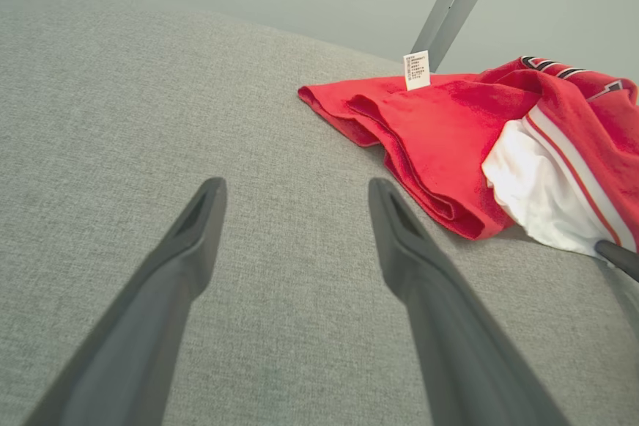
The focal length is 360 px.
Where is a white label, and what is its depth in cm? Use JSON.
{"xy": [416, 61], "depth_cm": 31.4}
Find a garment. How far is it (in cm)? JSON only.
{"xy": [585, 147], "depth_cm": 25.0}
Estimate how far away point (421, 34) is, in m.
0.71
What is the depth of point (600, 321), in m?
0.22
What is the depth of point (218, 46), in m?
0.35
